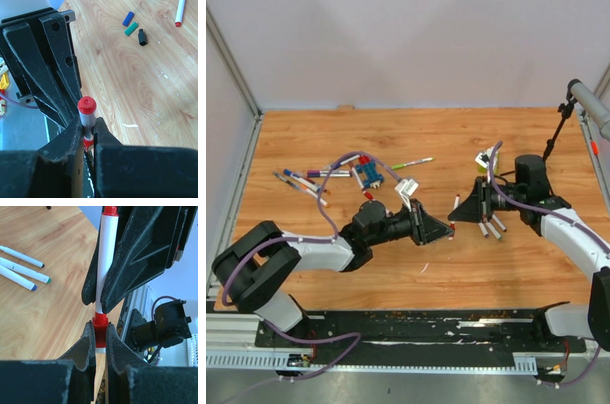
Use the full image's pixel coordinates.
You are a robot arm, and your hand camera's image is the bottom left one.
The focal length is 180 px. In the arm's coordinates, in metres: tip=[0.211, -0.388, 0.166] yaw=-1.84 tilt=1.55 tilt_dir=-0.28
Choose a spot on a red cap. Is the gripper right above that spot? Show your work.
Red cap: pixel (100, 332)
Going straight down, the gripper lands at: (21, 370)
Gap right in the picture ≈ -0.010 m (as if seen from straight overhead; perspective puts the point's pixel right of the landing spot)
Gap up in the picture ≈ -0.011 m (as if seen from straight overhead; perspective puts the point's pixel above the landing spot)
Picture right, in the arm's axes = (cos(yaw), sin(yaw)) = (cos(-1.84), sin(-1.84)) = (-0.266, -0.964)
Picture up, in the arm's axes = (-sin(yaw), cos(yaw)) = (0.964, -0.266)
Move = gap right × picture right + gap up × picture up = -0.010 × (-0.266, -0.964) + (-0.011) × (0.964, -0.266) = (-0.008, 0.013) m
New position = tip + move = (0.211, -0.388) + (-0.008, 0.013) = (0.203, -0.375) m
Length of the move = √((-0.008)² + 0.013²) = 0.015 m
Lined up (within 0.02 m)? 0.015 < 0.02, so yes
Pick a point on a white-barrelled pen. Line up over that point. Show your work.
White-barrelled pen: pixel (105, 260)
Going straight down, the gripper lands at: (21, 370)
Gap right in the picture ≈ -0.037 m (as if seen from straight overhead; perspective puts the point's pixel right of the landing spot)
Gap up in the picture ≈ 0.016 m
Picture right, in the arm's axes = (cos(yaw), sin(yaw)) = (cos(-1.84), sin(-1.84)) = (-0.266, -0.964)
Picture up, in the arm's axes = (-sin(yaw), cos(yaw)) = (0.964, -0.266)
Move = gap right × picture right + gap up × picture up = -0.037 × (-0.266, -0.964) + 0.016 × (0.964, -0.266) = (0.025, 0.031) m
New position = tip + move = (0.211, -0.388) + (0.025, 0.031) = (0.236, -0.357) m
Length of the move = √(0.025² + 0.031²) = 0.040 m
Lined up already (within 0.02 m)? 0.040 ≥ 0.02, so no
